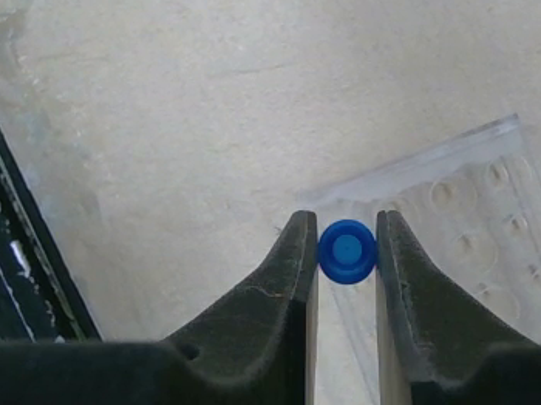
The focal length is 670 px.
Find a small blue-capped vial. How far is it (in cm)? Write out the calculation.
Location: (345, 252)
Edge pixels: (347, 220), (347, 283)
Span in pixels = 283 - 220 = 63 px
True span: about 1.3 cm
Depth = focal length * true span / span in pixels = 670 * 1.3 / 63 = 13.8 cm
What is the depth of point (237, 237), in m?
0.25
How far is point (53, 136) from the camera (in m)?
0.25
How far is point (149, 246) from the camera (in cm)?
24.6
